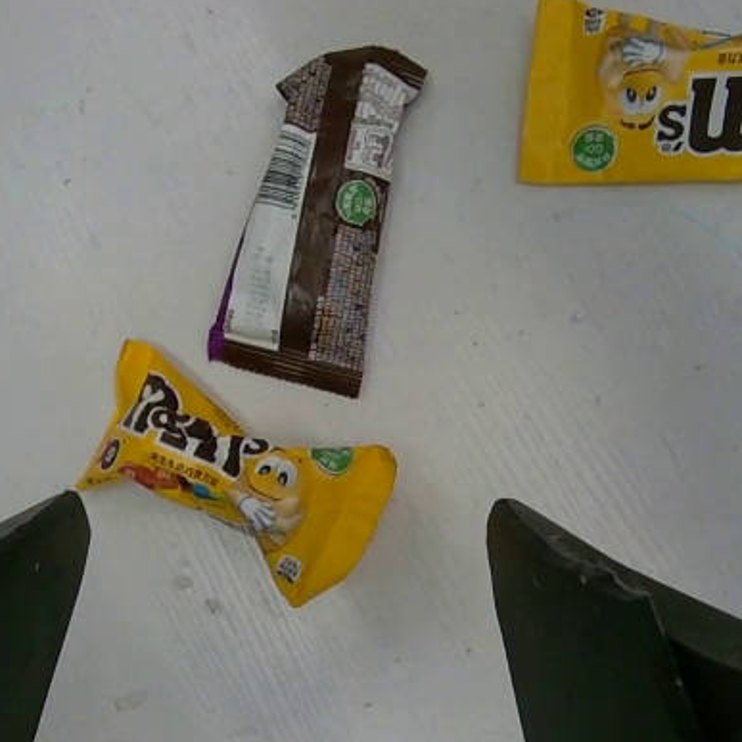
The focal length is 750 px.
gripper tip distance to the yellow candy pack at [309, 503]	105 millimeters
